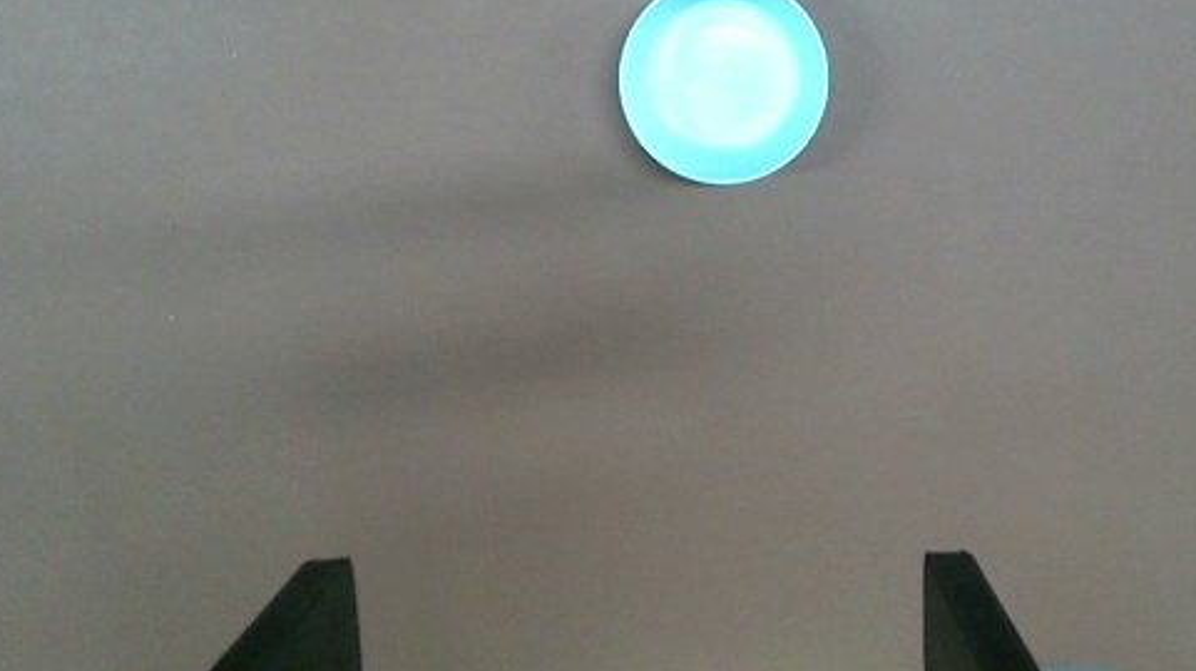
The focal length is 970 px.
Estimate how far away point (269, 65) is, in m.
0.594
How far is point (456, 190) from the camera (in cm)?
60.9
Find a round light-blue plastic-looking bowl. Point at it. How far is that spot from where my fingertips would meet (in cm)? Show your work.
Where the fingertips would meet: at (641, 570), depth ~ 16.4 cm
Round light-blue plastic-looking bowl: at (724, 41), depth ~ 58.1 cm
Forward = object depth - fingertip depth = 58.1 - 16.4 = 41.7 cm
Right of the fingertips ~ 2.3 cm
Down from the fingertips ~ -16.8 cm
Straight-line distance = sqrt(forward**2 + right**2 + down**2) = sqrt(41.7**2 + 2.3**2 + (-16.8)**2) = 45.0 cm
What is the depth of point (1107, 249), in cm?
60.8
